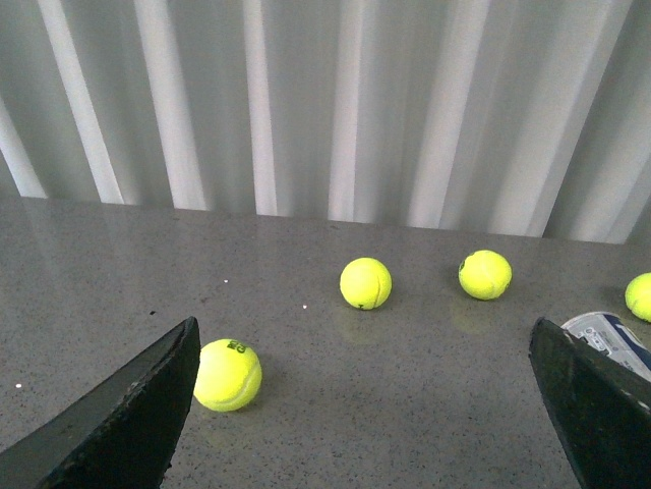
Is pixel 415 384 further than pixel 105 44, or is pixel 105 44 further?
pixel 105 44

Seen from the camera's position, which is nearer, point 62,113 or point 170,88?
point 170,88

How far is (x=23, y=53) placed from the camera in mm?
645

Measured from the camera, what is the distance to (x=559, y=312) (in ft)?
1.821

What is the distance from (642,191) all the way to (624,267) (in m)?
0.132

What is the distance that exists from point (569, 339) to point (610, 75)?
701mm

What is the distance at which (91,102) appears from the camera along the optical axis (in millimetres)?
642

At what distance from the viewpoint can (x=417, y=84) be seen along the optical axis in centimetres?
62.6

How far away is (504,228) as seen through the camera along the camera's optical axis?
2.420ft

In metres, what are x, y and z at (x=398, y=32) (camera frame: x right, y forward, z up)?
(0.106, 0.584, 0.316)

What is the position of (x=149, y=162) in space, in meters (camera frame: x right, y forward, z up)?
(-0.322, 0.739, 0.161)

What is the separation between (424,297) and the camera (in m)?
0.562

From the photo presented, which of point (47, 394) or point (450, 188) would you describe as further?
point (450, 188)

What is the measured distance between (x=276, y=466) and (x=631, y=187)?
0.692 metres

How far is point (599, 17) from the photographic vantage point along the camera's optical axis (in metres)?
0.544

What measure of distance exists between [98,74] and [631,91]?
0.818m

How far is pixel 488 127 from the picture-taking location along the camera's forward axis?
65.3 centimetres
